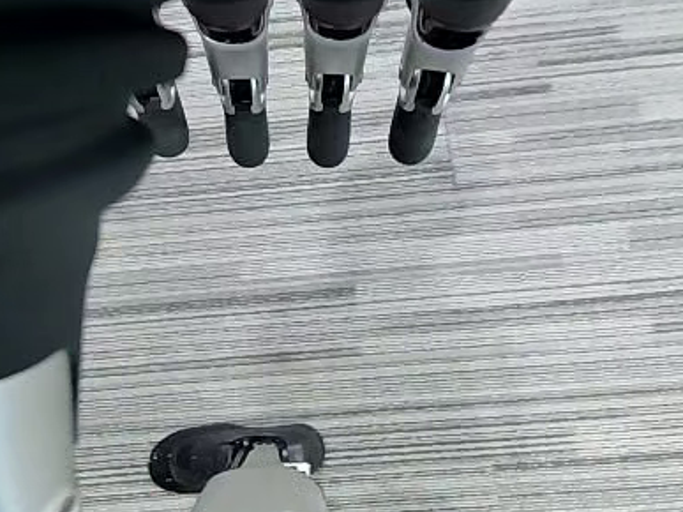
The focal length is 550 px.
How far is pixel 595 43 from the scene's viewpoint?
0.700 meters

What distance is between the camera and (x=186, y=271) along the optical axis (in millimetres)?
631

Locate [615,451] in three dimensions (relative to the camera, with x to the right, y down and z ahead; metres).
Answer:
(0.278, 0.201, 0.599)

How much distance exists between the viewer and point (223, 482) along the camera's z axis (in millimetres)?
361

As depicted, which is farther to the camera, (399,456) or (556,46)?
(556,46)

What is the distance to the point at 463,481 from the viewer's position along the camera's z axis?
1.929 ft

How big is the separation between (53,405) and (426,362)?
569 millimetres

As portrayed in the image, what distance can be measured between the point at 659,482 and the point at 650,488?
0.035 ft

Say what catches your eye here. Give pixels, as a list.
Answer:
- striped floor [637,278]

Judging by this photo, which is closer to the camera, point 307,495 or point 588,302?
point 307,495

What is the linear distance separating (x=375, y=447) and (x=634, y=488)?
0.861 feet

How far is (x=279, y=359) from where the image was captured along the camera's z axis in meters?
0.610

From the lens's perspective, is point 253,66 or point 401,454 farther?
point 401,454

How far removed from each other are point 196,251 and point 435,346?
11.42 inches

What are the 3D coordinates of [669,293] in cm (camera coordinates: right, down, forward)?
(35.0, 4.1, 63.6)

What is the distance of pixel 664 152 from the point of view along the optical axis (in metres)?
0.671

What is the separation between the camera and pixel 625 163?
2.191 feet

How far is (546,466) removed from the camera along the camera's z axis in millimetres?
594
